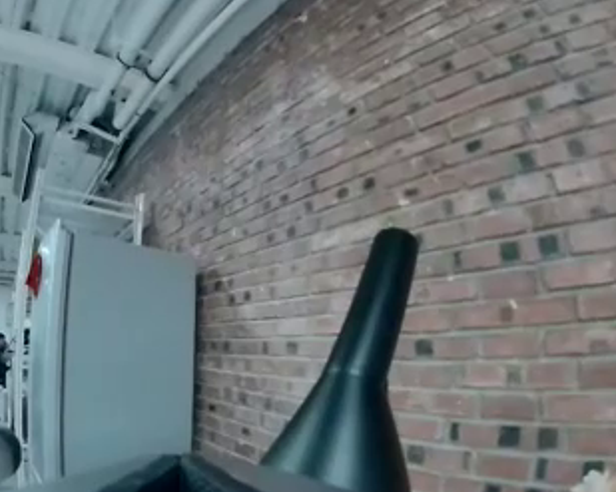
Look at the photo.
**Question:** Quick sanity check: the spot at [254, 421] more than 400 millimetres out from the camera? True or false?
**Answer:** true

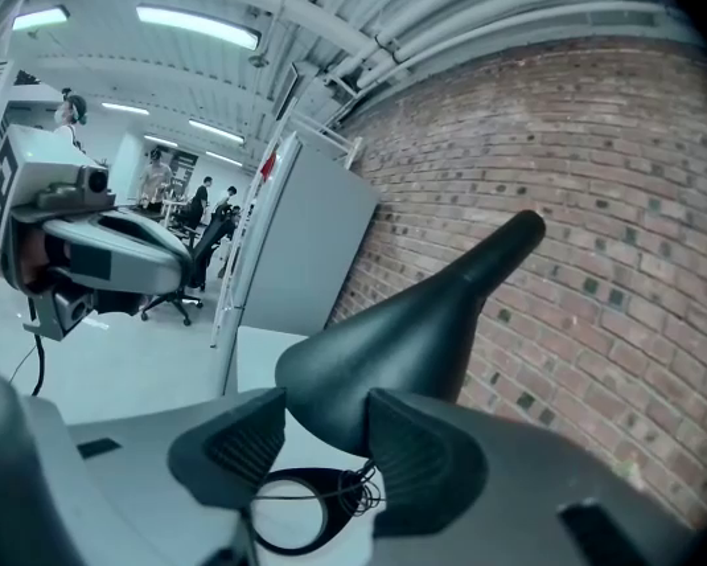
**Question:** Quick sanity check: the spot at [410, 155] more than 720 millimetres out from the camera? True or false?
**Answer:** true

